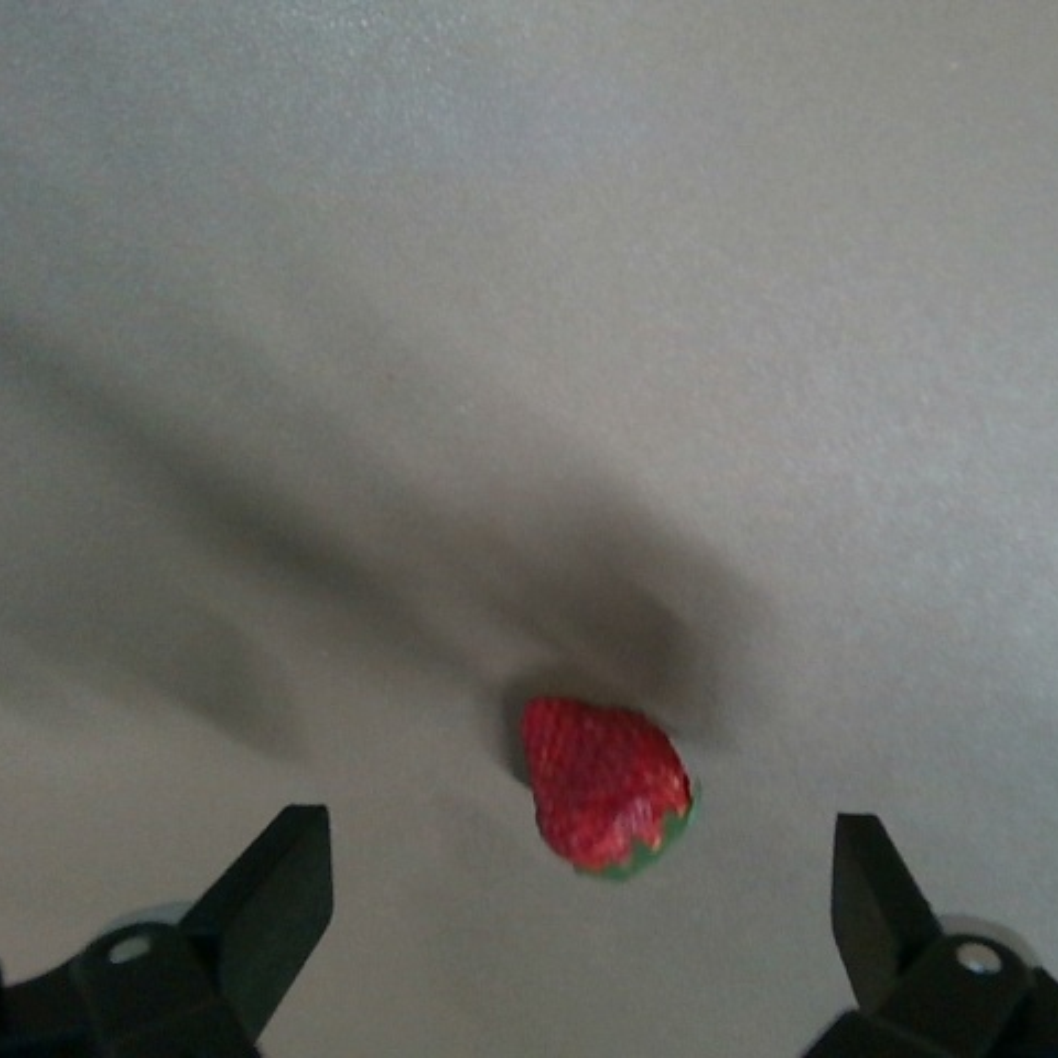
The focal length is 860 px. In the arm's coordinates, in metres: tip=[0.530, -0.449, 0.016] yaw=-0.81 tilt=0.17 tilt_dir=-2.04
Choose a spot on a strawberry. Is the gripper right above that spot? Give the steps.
Strawberry: at (613, 794)
Going straight down, the gripper lands at: (583, 861)
Gap right in the picture ≈ 0.006 m
Gap up in the picture ≈ 0.014 m
Picture right, in the arm's axes = (cos(yaw), sin(yaw)) = (cos(-0.81), sin(-0.81)) = (0.689, -0.724)
Picture up, in the arm's axes = (-sin(yaw), cos(yaw)) = (0.724, 0.689)
Move = gap right * picture right + gap up * picture up = 0.006 * (0.689, -0.724) + 0.014 * (0.724, 0.689) = (0.014, 0.005) m
Goal = tip + move = (0.530, -0.449) + (0.014, 0.005) = (0.544, -0.444) m
Length of the move = sqrt(0.014^2 + 0.005^2) = 0.015 m
Lined up (within 0.02 m)? 0.015 < 0.02, so yes
